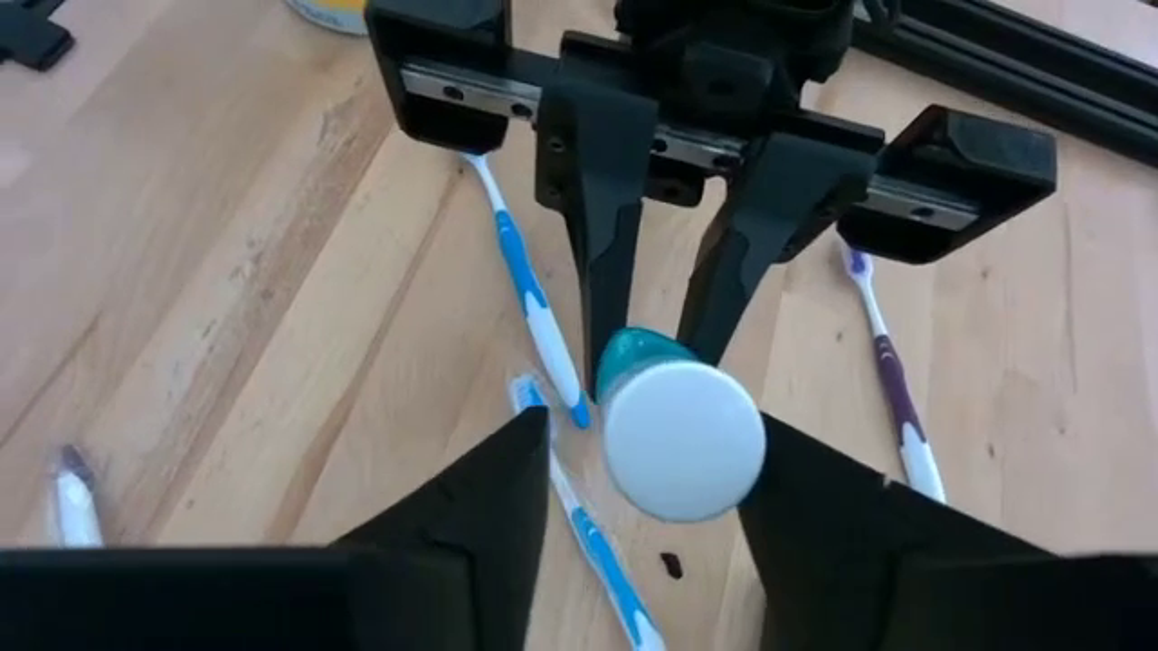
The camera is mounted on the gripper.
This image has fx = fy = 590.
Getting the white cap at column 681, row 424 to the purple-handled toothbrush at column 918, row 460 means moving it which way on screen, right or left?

right

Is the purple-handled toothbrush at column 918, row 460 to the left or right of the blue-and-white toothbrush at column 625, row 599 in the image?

right

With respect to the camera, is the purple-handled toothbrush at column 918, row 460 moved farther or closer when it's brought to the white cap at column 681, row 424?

closer

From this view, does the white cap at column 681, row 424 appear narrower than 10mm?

nope

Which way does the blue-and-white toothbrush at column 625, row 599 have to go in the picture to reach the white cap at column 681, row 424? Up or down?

up

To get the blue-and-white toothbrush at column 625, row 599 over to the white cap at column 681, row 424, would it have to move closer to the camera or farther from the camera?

closer

